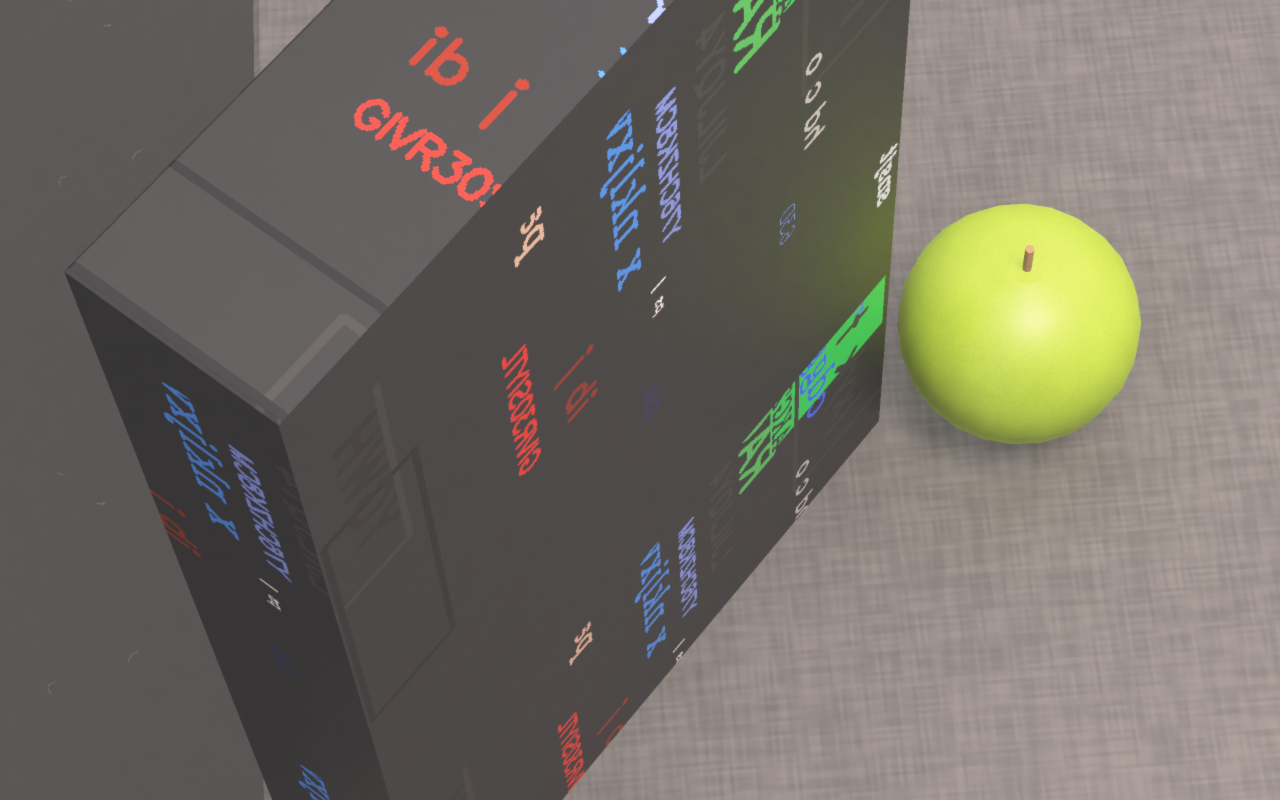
### I need to know which of point [586, 770] and point [102, 780] is farther from the camera.
point [102, 780]

### How much distance separates the camera from point [798, 511]?
85.9 cm

### Which is further into the scene, point [367, 598] or point [928, 373]?
point [928, 373]

### depth of point [275, 42] relative to point [219, 633], how much more
24.8 cm

### I need the actual distance from point [102, 780] to point [928, 373], not the on-screen one.
84.2 cm

### Measure point [275, 42] to point [586, 770], straight line.
25.6 cm

